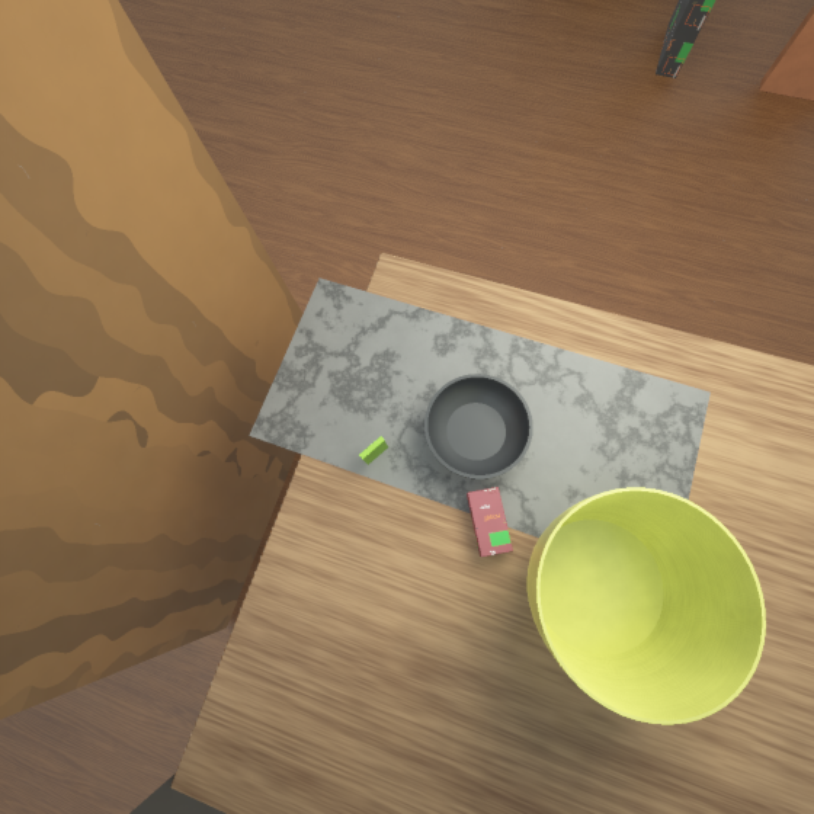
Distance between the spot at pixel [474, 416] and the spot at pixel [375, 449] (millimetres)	159
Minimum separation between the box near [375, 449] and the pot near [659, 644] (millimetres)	240
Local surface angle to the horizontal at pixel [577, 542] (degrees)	0
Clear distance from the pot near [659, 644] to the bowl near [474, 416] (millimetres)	87
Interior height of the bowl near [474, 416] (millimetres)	40
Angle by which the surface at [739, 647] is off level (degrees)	88
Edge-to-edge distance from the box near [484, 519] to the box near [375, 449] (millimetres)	134
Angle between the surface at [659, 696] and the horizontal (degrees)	85
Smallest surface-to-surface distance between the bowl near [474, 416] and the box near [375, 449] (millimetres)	57
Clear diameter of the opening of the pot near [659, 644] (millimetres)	219
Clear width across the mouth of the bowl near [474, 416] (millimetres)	143
